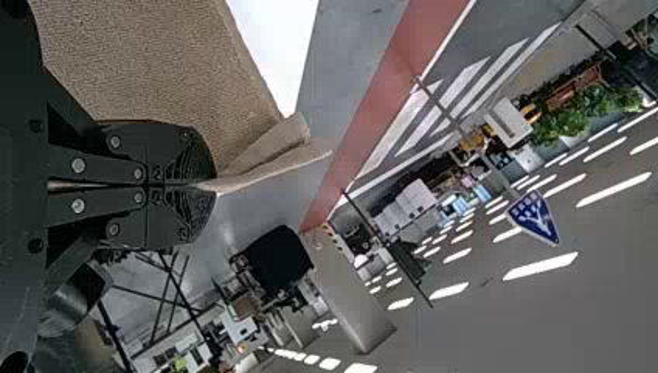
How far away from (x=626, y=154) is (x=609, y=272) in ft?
16.206

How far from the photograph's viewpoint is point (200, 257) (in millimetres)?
4228

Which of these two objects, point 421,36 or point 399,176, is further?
point 399,176

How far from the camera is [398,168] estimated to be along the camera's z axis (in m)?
7.129

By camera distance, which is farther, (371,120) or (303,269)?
(303,269)

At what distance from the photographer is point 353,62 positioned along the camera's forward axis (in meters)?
2.571

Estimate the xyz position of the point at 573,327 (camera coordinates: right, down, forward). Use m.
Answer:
(2.377, 1.382, 3.235)

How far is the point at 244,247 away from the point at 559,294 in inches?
163.40

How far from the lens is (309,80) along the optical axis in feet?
7.956

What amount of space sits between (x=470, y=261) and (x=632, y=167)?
3379mm

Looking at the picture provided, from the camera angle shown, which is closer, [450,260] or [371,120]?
[371,120]

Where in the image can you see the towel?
[154,62]

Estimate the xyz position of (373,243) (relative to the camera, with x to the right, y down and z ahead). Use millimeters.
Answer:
(1405, 1853, 10745)

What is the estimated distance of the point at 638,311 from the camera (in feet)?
9.481

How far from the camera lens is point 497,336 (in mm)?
4089

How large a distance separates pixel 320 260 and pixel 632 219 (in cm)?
479.3

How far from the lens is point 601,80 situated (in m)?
10.012

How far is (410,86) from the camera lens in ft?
11.916
